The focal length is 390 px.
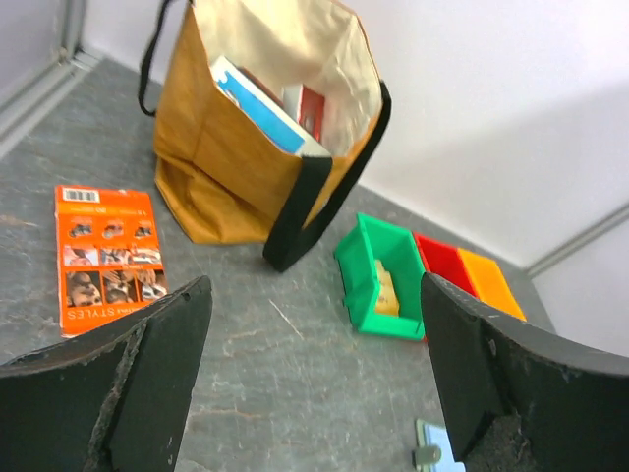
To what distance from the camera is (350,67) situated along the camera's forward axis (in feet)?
1.66

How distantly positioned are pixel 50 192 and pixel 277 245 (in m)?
0.27

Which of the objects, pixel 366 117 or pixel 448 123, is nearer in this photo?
pixel 366 117

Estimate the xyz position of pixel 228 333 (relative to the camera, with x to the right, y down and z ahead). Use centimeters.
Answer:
(-10.8, 11.4, 45.3)

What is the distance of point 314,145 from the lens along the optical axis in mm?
521

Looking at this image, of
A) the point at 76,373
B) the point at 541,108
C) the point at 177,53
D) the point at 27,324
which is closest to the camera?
the point at 76,373

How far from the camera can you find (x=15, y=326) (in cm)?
34.3

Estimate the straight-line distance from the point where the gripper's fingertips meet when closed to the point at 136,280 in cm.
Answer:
32.1

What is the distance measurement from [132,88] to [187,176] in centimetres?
25.0

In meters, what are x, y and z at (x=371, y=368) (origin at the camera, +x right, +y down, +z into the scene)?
(0.071, 0.183, 0.538)

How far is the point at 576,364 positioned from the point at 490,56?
76.0cm

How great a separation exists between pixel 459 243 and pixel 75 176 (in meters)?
0.80

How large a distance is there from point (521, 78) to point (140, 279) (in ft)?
2.41

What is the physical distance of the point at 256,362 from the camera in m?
0.45

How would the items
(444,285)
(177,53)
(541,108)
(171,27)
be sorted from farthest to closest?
(541,108)
(171,27)
(177,53)
(444,285)

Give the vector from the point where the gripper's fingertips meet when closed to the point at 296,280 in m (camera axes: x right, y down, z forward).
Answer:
(-0.033, 0.044, 0.415)

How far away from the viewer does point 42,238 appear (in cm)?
40.3

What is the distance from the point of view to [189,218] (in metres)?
0.50

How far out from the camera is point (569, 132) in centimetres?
79.7

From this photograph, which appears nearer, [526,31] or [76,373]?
[76,373]

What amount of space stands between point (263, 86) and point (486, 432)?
1.767 feet

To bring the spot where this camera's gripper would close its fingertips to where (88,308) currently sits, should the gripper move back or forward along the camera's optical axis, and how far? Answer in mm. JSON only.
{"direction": "forward", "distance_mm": 213}

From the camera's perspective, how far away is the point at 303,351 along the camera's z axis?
0.49m

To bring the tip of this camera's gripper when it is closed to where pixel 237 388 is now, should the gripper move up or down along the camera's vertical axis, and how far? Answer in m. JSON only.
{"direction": "down", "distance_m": 0.146}

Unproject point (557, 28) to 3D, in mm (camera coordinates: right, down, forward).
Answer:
(409, -361, 657)

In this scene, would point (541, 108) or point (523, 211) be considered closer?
point (541, 108)

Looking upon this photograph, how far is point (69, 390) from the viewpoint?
0.07 m
